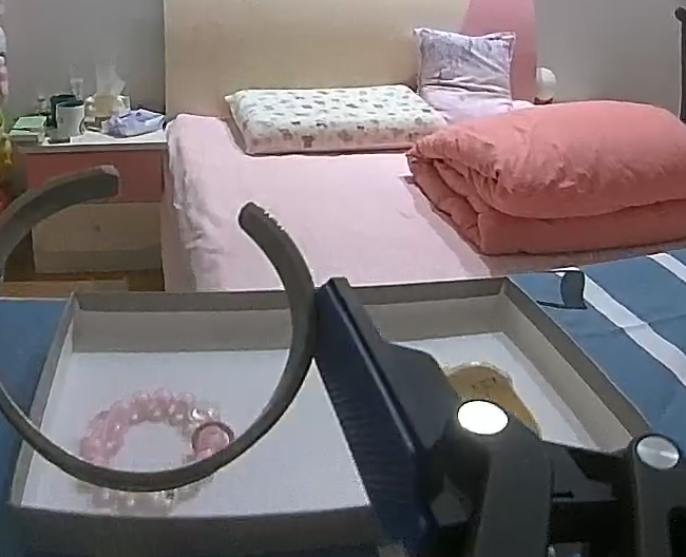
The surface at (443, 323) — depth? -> approx. 48.2cm
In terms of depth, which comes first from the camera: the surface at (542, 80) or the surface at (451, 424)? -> the surface at (451, 424)
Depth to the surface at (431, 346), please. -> approx. 46.5cm
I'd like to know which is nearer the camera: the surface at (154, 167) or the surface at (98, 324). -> the surface at (98, 324)
